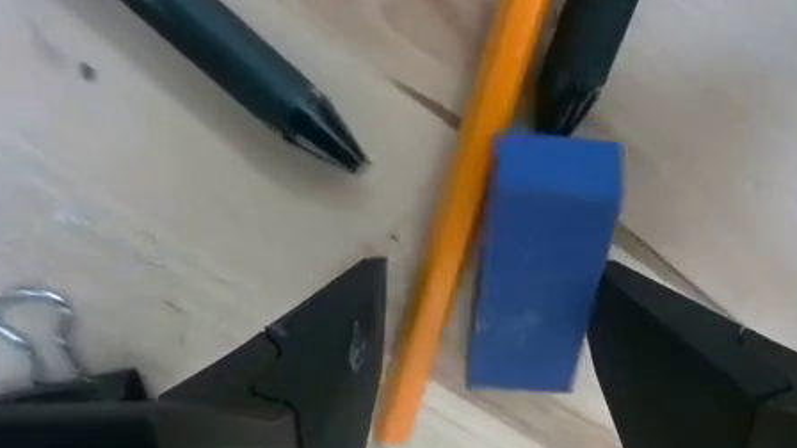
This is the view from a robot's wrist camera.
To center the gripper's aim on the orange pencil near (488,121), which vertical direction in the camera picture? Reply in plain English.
The gripper should go up.
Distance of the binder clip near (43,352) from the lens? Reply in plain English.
It's about 11.1 centimetres away.
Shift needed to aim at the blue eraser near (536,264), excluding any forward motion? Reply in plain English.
You'd go 0.5 centimetres right and 1.2 centimetres up.
